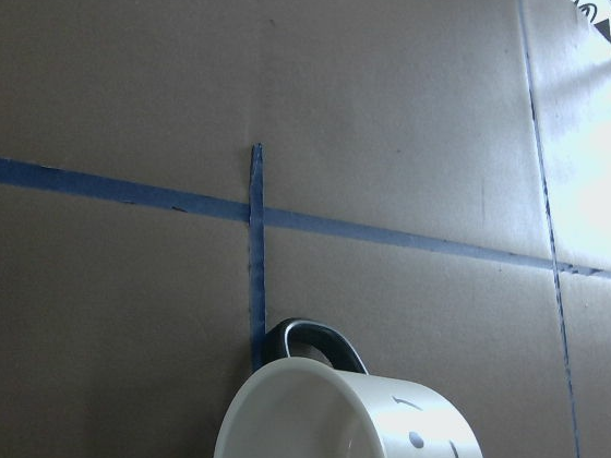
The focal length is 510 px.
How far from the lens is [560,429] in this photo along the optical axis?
0.48 meters

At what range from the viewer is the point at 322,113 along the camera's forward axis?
1.048 feet

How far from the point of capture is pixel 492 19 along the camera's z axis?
1.762 feet

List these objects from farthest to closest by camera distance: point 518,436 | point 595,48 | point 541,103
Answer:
point 595,48
point 541,103
point 518,436

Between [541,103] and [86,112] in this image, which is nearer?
[86,112]

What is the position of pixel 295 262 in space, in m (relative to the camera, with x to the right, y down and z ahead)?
(-0.006, 0.018, 0.280)

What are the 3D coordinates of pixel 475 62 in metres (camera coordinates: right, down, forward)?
(0.161, -0.158, 0.489)

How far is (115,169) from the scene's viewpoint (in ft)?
0.71

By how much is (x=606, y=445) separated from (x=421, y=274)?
1.217ft

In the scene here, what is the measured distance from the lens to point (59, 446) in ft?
0.59

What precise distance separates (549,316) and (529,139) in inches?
7.44

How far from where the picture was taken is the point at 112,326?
0.20 metres

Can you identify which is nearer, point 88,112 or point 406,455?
point 406,455

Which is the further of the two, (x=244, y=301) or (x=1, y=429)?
(x=244, y=301)

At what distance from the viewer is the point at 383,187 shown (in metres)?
0.35

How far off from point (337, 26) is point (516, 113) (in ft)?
0.90

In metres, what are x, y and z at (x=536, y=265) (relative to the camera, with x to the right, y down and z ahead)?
(0.228, 0.036, 0.507)

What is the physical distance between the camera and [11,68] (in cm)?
19.4

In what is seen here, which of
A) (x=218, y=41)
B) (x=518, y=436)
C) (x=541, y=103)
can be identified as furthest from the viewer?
(x=541, y=103)

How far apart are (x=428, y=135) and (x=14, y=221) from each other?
309mm

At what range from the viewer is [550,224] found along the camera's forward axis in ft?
1.81

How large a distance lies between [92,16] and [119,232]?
96mm

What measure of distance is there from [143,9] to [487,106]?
354mm
